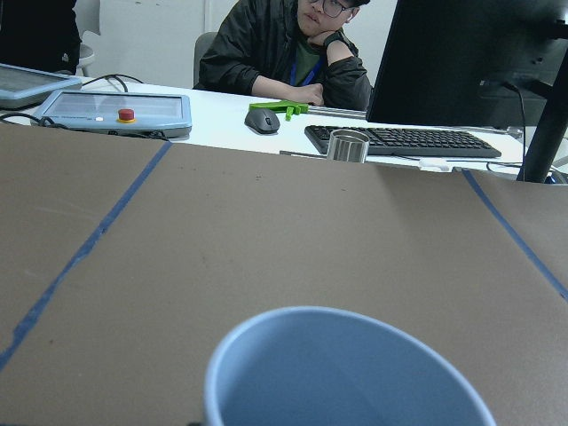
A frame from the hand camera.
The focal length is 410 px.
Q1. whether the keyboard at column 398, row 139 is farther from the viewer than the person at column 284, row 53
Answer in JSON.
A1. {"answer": false}

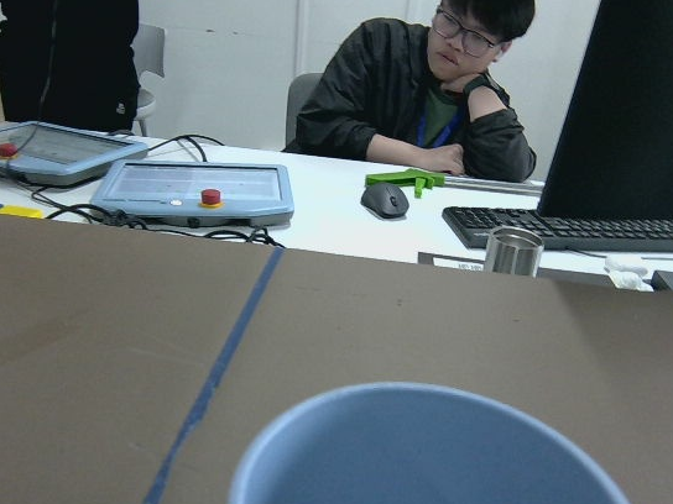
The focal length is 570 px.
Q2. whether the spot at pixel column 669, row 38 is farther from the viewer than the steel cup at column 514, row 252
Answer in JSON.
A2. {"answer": false}

